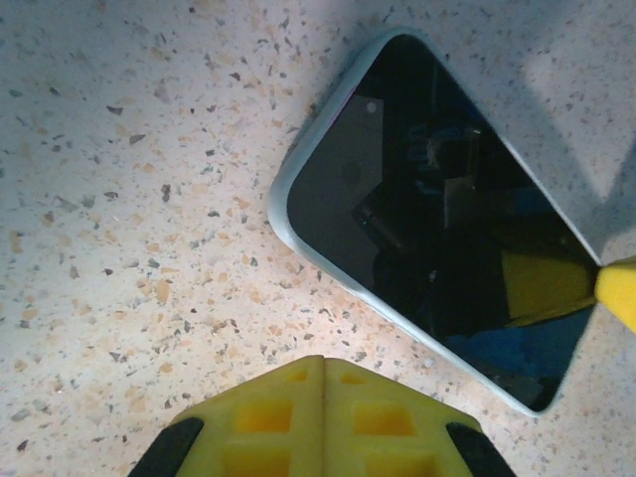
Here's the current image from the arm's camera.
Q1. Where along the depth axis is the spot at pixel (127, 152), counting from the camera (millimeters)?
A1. 91

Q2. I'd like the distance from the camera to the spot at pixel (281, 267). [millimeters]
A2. 111

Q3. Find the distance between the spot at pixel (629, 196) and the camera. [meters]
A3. 0.192

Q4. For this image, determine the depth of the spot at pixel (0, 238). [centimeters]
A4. 8.1

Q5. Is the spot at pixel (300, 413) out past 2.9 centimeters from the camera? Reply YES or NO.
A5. YES.

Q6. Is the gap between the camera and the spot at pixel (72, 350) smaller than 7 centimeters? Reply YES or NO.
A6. NO.

